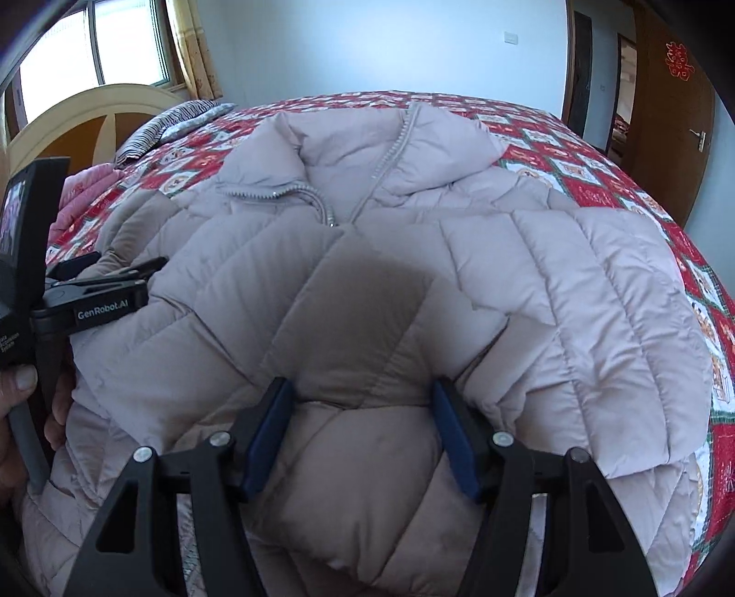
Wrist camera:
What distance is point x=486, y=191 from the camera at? 197 mm.
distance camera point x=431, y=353 106 mm.
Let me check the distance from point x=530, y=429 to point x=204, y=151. 710 mm.
